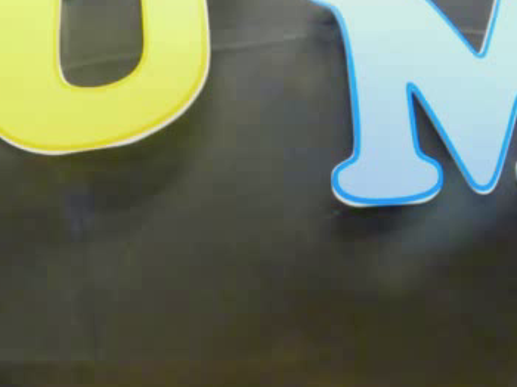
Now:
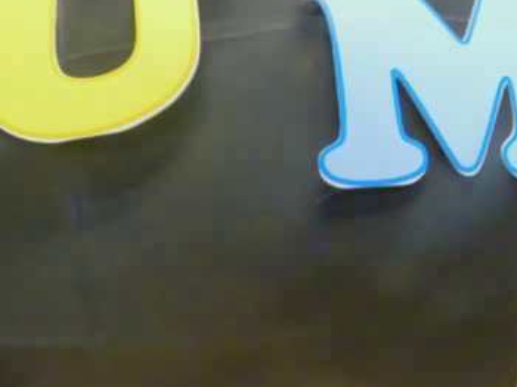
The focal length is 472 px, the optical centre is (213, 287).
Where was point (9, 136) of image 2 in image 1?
[11, 147]
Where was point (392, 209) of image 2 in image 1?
[405, 227]
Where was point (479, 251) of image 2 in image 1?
[493, 271]
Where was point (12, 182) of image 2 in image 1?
[12, 192]
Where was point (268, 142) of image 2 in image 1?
[277, 156]
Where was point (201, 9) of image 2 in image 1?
[211, 17]
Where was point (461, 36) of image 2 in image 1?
[477, 49]
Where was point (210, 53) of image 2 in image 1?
[219, 64]
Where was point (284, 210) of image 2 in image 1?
[293, 227]
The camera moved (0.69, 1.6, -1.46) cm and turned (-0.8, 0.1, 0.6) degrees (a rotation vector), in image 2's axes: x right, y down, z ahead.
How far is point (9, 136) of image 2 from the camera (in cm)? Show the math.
Same point in image 1: (11, 147)
Lens distortion: too large to triangulate
Depth ≈ 53.3 cm
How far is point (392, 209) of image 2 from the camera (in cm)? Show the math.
Same point in image 1: (405, 227)
Lens distortion: too large to triangulate
Depth ≈ 51.6 cm
